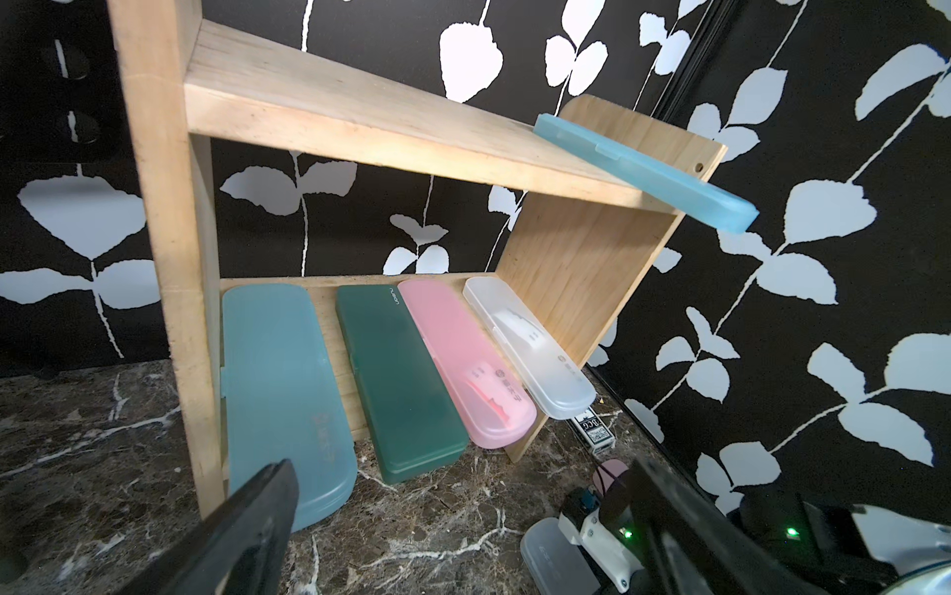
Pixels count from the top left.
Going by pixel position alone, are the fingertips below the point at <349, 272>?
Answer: yes
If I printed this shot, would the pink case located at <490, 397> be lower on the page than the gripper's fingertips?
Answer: no
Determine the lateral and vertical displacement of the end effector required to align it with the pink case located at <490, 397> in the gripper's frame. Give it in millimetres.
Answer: right 22 mm; down 140 mm
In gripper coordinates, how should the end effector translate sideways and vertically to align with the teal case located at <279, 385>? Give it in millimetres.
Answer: left 146 mm; down 91 mm
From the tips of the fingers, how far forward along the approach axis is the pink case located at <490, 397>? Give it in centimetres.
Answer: 17.5 cm
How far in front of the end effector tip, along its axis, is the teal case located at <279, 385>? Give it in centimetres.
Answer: 13.7 cm
